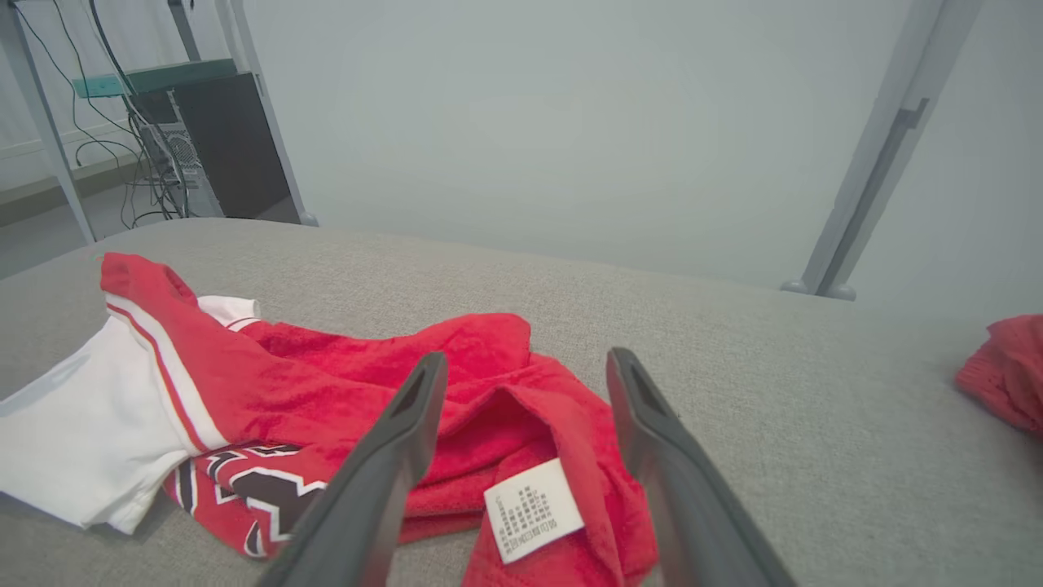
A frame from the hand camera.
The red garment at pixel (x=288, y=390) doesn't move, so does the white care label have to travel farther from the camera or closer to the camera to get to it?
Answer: farther
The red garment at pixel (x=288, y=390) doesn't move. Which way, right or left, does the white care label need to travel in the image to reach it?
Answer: left
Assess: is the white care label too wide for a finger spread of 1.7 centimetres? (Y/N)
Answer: Y
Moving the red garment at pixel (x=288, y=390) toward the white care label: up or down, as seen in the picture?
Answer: down
